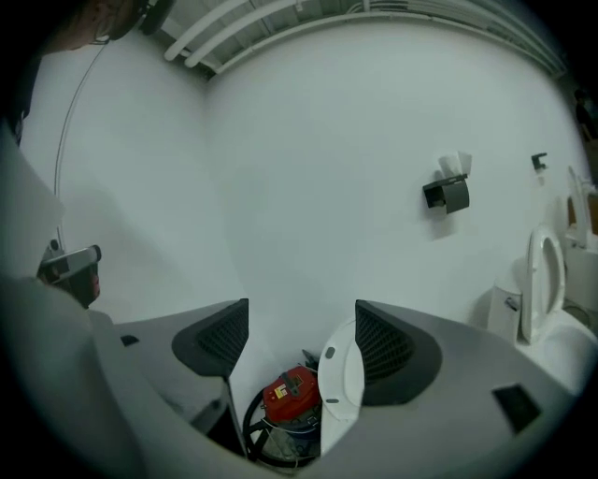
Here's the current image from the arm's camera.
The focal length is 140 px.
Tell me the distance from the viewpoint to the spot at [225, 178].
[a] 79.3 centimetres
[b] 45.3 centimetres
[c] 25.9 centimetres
[a]
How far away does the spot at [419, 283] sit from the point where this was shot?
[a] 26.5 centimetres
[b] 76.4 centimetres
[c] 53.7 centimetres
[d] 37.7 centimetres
[c]
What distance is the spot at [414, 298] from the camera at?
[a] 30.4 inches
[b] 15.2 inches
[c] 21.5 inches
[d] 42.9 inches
[c]
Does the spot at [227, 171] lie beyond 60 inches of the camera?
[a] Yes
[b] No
[b]
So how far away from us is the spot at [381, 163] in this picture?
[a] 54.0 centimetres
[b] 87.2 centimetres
[a]
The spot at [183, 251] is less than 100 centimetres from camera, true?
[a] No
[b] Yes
[b]
